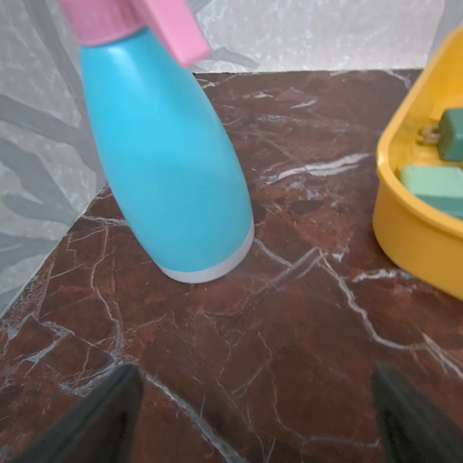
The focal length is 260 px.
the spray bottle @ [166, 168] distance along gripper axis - 0.063 metres
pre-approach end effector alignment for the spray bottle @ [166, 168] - Left 0.043 metres, up 0.056 metres
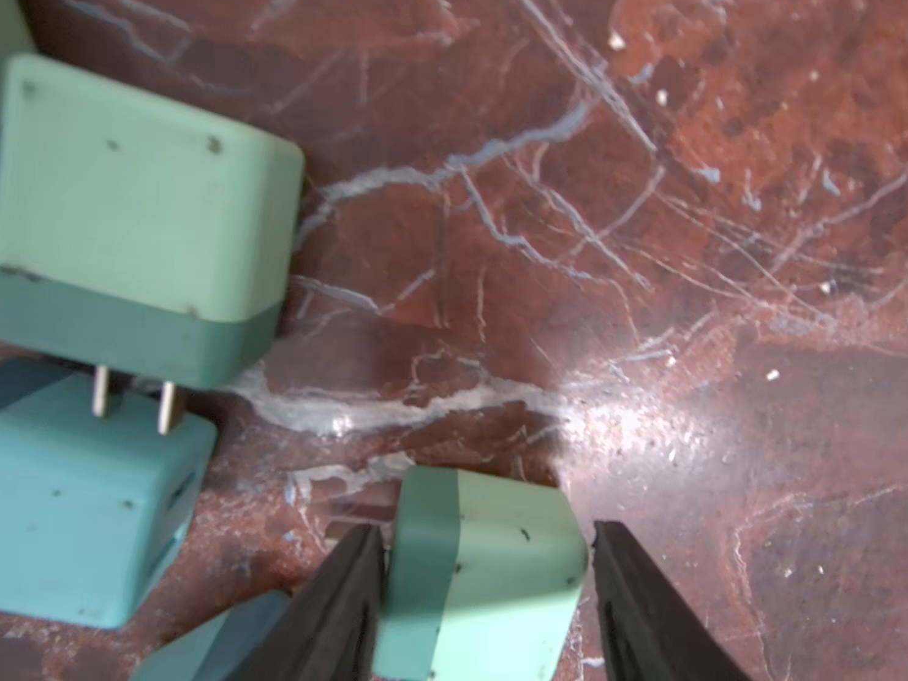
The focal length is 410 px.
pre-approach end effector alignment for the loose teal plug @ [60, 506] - Left 0.082 metres, up 0.021 metres
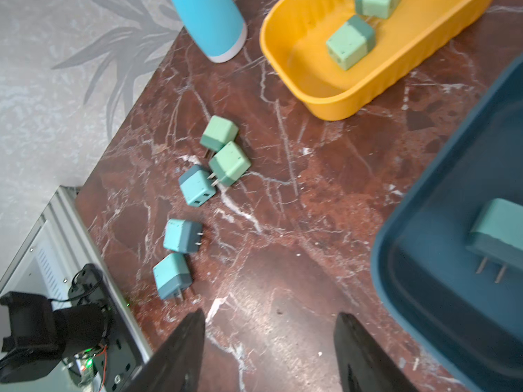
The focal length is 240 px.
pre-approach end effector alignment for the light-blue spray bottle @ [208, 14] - Left 0.087 metres, up 0.145 metres
